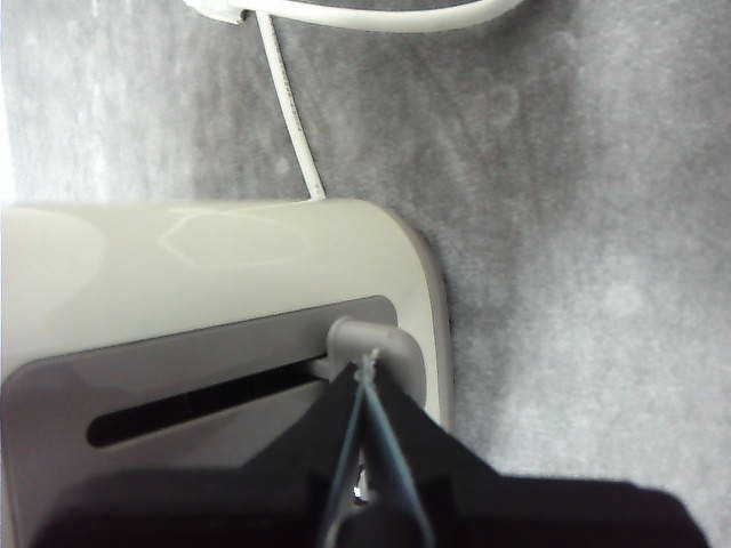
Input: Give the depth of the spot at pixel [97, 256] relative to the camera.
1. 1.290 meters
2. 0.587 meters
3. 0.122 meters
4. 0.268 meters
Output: 3
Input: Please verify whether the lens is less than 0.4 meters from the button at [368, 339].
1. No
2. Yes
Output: 2
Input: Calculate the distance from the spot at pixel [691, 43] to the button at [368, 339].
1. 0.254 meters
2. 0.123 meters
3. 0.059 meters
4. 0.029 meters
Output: 2
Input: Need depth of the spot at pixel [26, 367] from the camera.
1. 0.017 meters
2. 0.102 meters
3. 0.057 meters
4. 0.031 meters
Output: 2
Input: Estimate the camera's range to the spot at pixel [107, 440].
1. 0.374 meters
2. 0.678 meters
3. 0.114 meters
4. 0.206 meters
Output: 3
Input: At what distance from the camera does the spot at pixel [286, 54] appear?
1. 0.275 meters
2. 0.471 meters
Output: 1
